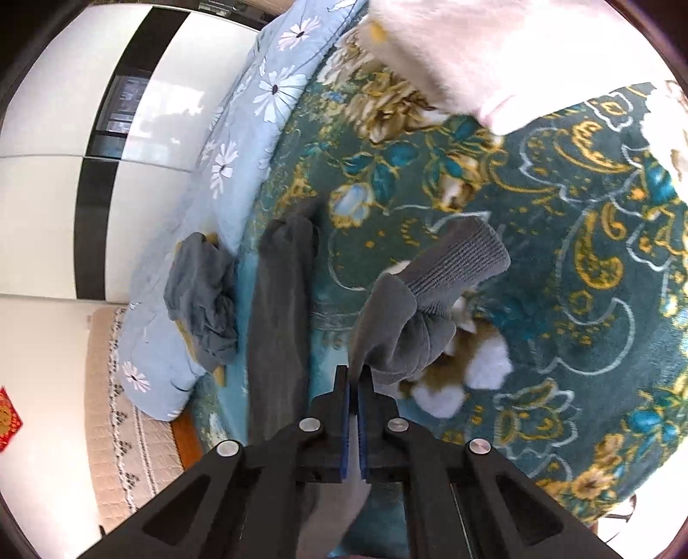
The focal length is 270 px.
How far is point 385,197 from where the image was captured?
0.290 m

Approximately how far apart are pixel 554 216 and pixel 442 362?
166mm

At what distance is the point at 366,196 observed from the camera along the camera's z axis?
0.312m

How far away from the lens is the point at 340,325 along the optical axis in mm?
338

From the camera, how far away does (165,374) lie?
0.804m

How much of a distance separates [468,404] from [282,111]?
2.026 feet

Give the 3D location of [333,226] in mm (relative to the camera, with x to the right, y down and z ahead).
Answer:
(-21, -104, 355)

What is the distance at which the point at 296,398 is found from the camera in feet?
1.231

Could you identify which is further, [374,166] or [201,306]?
[201,306]

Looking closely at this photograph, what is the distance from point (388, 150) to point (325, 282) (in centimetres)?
19.5

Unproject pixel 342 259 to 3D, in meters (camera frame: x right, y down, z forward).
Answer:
(-0.008, -0.055, 0.340)

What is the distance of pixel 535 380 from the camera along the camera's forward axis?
0.168m

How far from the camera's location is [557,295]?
158 millimetres

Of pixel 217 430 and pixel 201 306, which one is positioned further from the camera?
pixel 217 430

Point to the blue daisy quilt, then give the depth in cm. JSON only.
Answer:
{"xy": [241, 142], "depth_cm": 52.8}

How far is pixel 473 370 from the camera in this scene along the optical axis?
21.0 cm

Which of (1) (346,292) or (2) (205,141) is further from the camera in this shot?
(2) (205,141)

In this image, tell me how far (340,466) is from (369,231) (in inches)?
10.87

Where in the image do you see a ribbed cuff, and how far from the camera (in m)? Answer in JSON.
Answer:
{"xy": [460, 262], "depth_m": 0.104}
